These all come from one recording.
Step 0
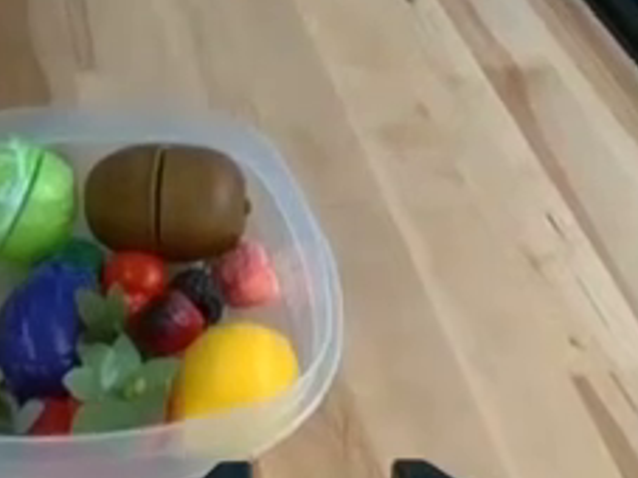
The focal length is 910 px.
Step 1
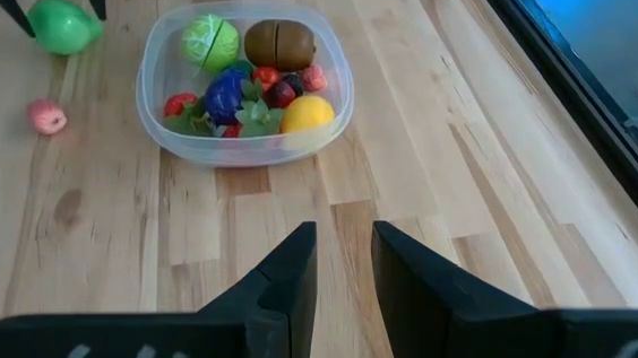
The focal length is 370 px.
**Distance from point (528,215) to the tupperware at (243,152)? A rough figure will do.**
The distance is about 25 cm.

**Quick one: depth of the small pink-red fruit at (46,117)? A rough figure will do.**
Roughly 29 cm.

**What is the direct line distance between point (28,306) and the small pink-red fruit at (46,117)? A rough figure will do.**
It comes to 15 cm.

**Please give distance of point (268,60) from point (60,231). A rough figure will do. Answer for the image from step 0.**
Straight line: 20 cm.

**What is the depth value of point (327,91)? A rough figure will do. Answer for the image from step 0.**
The camera is 50 cm from point (327,91).

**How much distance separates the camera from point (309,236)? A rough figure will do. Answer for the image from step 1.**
I'd say 9 cm.

